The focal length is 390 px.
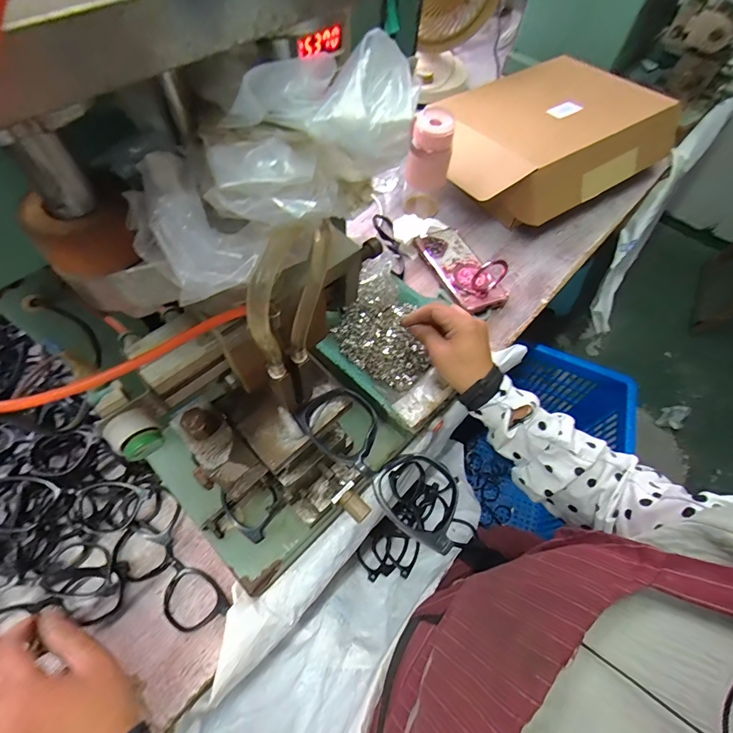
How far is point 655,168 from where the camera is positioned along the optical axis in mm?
744

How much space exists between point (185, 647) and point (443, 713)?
0.256m

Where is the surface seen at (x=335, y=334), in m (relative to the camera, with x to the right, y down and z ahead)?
(-0.037, -0.039, 0.475)

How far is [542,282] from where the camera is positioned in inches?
24.73

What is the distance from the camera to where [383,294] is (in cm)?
46.9

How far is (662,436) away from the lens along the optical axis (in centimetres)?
130.5

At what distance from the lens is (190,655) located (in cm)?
36.3

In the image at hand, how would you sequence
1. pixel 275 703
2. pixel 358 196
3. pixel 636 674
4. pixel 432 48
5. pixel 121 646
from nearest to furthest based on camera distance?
pixel 358 196
pixel 636 674
pixel 121 646
pixel 275 703
pixel 432 48

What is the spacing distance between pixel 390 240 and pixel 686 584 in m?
0.543

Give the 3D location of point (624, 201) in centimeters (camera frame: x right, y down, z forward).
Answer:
(49.3, -31.5, 75.0)

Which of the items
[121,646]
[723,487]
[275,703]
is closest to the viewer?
[121,646]

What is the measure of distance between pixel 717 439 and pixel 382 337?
4.750 feet

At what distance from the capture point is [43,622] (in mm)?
292

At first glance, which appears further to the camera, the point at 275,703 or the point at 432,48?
the point at 432,48

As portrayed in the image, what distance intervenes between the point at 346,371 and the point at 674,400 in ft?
4.830

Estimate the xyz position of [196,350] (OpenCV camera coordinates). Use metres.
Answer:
(-0.087, -0.008, 0.200)

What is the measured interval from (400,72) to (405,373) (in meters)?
0.361

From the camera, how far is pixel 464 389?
39.9 cm

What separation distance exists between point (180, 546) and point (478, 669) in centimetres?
31.0

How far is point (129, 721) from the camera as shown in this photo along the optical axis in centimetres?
27.0

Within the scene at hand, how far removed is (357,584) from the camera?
517 millimetres

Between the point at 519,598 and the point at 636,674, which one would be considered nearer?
the point at 636,674
